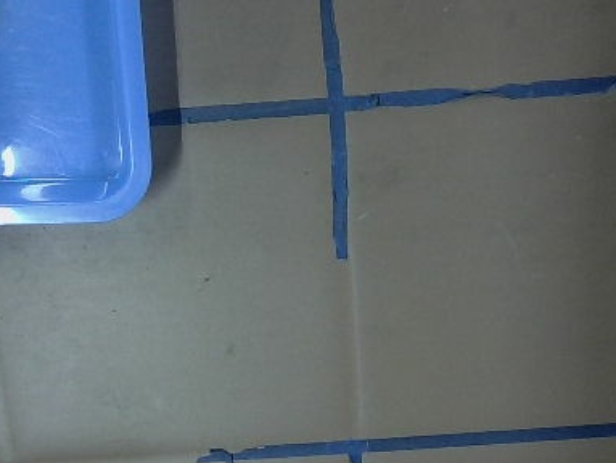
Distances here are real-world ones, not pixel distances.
How far are the point at (251,111) and the point at (375,407) from each other?
22.1 centimetres

Judging from the image, how far is the point at (560,425) from the point at (499,216)?
15.9 centimetres

The point at (375,407) — depth?
52.2 centimetres

Distance from camera to the point at (531,161): does it exceed 100 centimetres? True or false?
false

